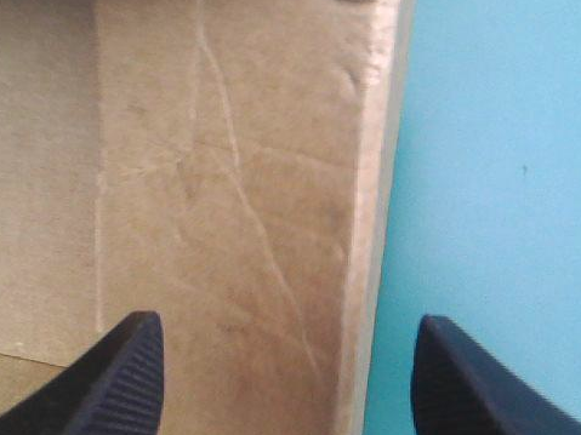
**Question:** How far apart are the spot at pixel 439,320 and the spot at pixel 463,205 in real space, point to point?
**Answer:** about 15.4 cm

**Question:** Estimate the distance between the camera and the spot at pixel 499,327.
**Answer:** about 25.6 cm

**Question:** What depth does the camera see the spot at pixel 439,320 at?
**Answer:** about 11.8 cm

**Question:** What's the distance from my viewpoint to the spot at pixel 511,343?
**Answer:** about 25.5 cm

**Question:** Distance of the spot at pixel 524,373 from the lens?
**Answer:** about 25.3 cm

